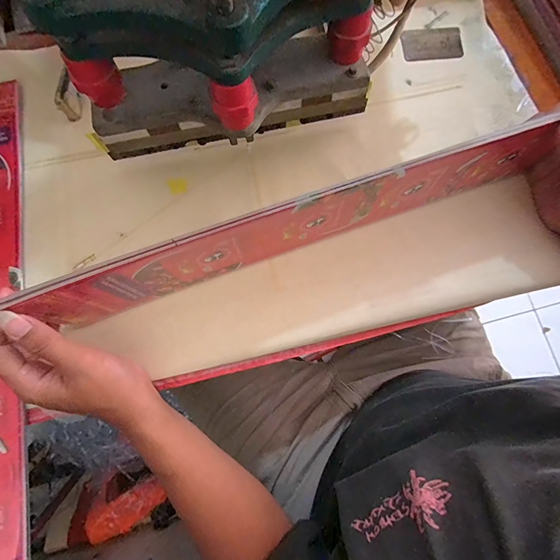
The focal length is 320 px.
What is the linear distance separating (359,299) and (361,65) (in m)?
0.23

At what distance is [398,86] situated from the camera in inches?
16.20

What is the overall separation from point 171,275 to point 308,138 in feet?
0.77

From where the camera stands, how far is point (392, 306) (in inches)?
14.31

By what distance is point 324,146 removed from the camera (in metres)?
0.39

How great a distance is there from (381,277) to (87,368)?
1.016 ft

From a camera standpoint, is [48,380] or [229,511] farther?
[229,511]

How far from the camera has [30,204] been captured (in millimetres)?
379

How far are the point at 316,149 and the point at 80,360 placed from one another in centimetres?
33.7

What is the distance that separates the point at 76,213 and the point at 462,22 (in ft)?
1.87

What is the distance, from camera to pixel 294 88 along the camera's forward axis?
297mm

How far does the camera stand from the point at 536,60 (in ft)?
1.40

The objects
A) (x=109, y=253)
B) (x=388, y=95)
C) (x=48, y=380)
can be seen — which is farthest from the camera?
(x=388, y=95)

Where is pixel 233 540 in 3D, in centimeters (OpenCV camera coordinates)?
(-4.5, 25.1, 30.4)

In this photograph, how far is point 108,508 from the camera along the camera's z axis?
94.3 cm

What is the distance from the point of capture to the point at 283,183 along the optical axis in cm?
39.3

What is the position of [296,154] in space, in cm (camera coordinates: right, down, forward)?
(2.0, -15.5, 39.0)

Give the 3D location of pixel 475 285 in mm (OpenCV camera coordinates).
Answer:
(225, 6, 364)

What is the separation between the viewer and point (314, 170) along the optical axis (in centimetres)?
39.1

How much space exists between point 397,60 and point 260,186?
0.25 metres

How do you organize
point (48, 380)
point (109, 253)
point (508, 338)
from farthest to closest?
point (508, 338) → point (109, 253) → point (48, 380)

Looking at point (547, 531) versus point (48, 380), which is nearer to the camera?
point (547, 531)

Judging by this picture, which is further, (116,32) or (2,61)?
(2,61)
